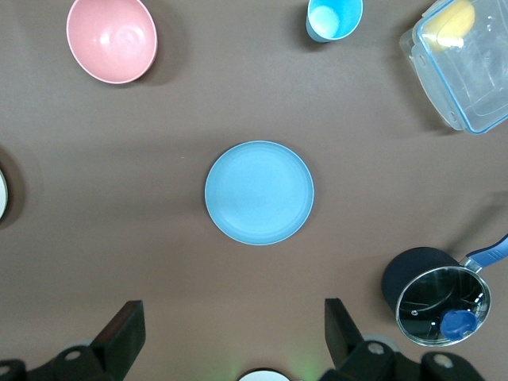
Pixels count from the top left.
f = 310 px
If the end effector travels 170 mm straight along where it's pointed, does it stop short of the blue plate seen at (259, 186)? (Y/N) Y
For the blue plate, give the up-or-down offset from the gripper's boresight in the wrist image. 20 mm up
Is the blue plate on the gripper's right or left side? right
